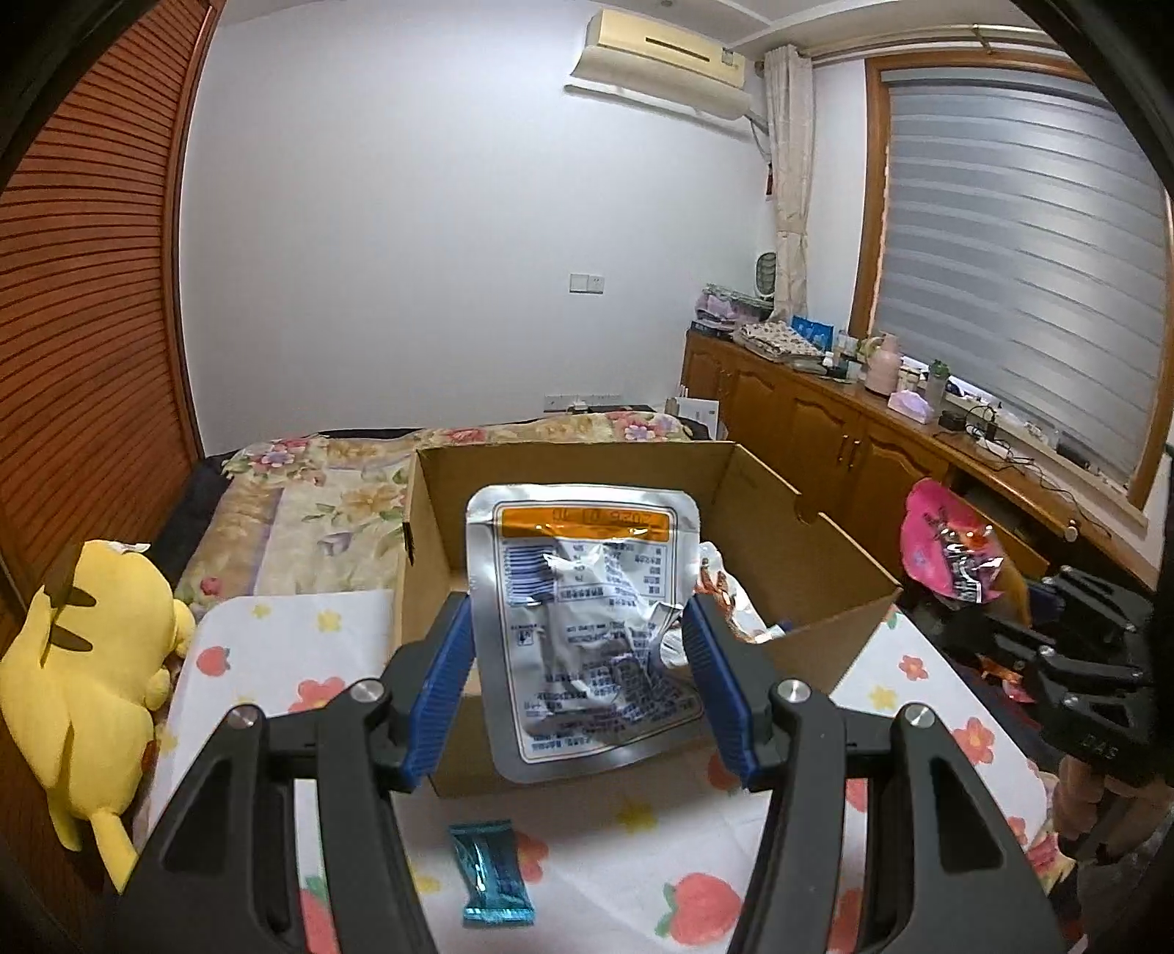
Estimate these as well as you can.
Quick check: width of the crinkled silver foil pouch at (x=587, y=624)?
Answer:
0.049 meters
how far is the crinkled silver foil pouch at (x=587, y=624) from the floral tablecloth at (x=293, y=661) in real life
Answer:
0.305 meters
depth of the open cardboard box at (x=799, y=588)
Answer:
0.337 meters
